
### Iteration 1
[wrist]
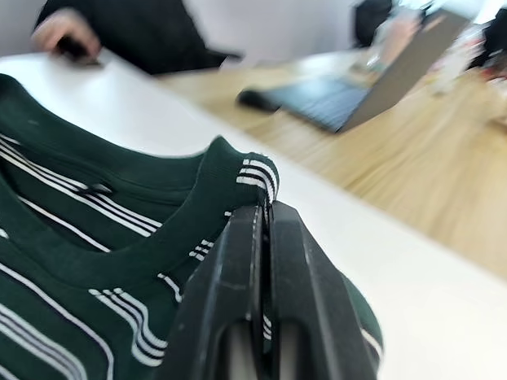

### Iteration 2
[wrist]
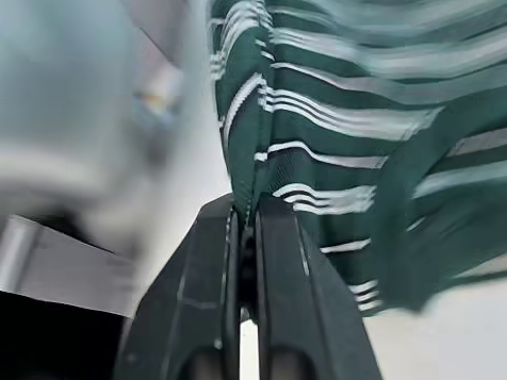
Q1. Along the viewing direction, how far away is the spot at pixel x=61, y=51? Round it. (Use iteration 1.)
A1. 54 centimeters

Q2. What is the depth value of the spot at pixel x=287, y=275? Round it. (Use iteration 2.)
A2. 6 centimeters

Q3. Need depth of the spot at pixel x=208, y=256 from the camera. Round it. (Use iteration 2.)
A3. 7 centimeters

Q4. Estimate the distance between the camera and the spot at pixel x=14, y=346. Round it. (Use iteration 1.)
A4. 16 centimeters

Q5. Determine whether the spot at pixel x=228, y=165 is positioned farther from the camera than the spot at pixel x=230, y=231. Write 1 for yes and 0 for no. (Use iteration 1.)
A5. 1

